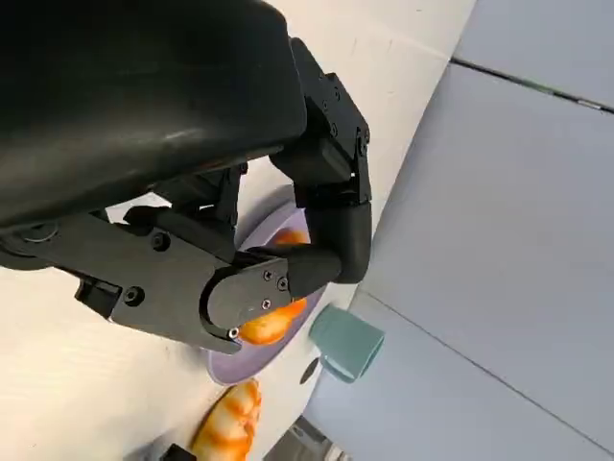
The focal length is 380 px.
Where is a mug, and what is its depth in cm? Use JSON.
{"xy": [345, 340], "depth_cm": 51.2}
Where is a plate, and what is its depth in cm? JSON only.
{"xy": [245, 360], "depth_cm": 36.8}
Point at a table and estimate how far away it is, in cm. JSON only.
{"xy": [96, 384], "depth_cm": 24.0}
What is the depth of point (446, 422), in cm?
59.1
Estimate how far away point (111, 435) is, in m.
0.281
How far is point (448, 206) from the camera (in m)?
0.525
